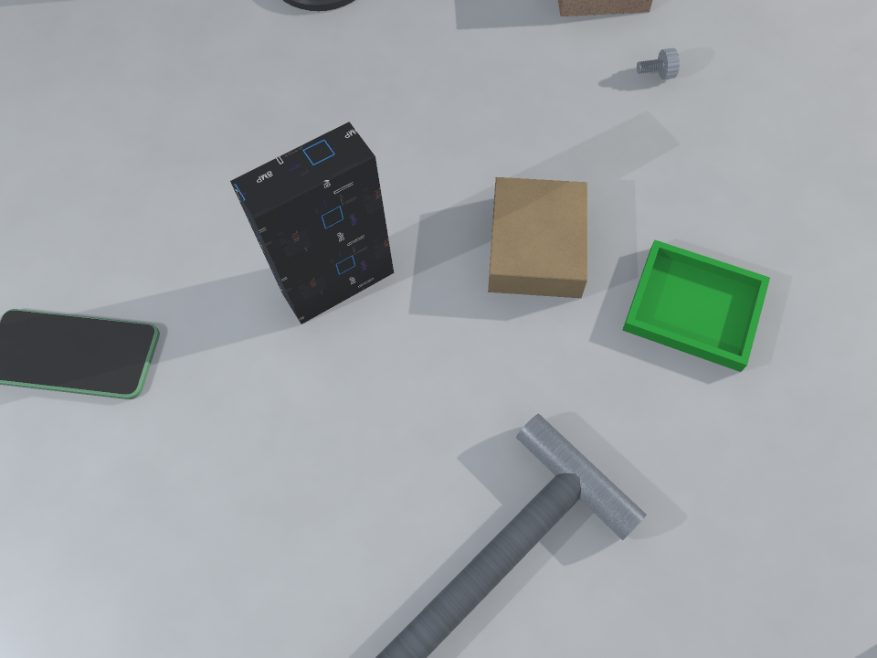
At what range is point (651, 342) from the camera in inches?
24.67

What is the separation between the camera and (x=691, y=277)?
2.129 feet

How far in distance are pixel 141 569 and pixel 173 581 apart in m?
0.027

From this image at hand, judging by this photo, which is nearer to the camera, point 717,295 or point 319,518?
point 319,518

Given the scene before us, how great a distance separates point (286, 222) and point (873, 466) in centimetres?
49.0

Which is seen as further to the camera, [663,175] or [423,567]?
[663,175]

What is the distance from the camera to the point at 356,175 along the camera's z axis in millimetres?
516

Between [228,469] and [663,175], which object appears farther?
[663,175]

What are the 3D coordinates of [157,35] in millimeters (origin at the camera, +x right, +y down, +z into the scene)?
(-305, -319, 794)

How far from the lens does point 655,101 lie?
0.738m

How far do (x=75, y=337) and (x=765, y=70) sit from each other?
2.343 feet

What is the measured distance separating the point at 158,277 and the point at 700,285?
48.6cm

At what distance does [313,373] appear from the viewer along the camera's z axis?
62.2cm

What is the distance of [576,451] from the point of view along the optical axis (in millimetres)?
566

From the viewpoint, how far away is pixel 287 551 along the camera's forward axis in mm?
560

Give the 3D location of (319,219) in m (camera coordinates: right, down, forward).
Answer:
(-0.087, -0.080, 0.534)

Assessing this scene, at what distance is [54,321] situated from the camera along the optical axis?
640 millimetres
